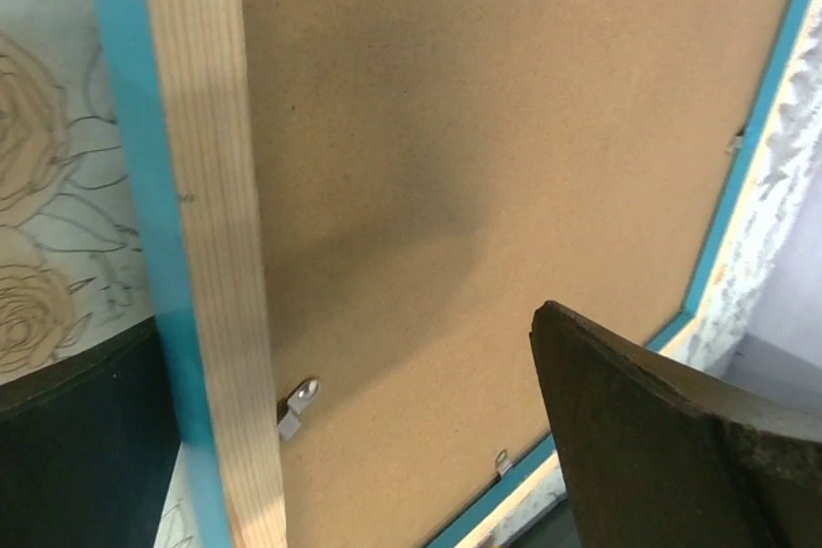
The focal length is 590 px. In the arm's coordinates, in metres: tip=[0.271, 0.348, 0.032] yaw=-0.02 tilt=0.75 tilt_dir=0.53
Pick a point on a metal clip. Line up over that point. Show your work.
Metal clip: at (304, 394)
Where the gripper would land: (329, 288)
Error right in the image ≈ -0.012 m
Error up in the image ≈ -0.031 m
Image right, in the arm's axes = (cos(yaw), sin(yaw)) = (cos(-0.02), sin(-0.02)) = (1.000, -0.020)
Image up, in the arm's axes = (-sin(yaw), cos(yaw)) = (0.020, 1.000)
Move = error right × image right + error up × image up = -0.012 × (1.000, -0.020) + (-0.031) × (0.020, 1.000) = (-0.013, -0.031) m
Target = tip + move = (0.271, 0.348) + (-0.013, -0.031) = (0.258, 0.317) m
Length of the move = √((-0.013)² + (-0.031)²) = 0.034 m
Lined up before moving (within 0.02 m)? 0.034 ≥ 0.02, so no
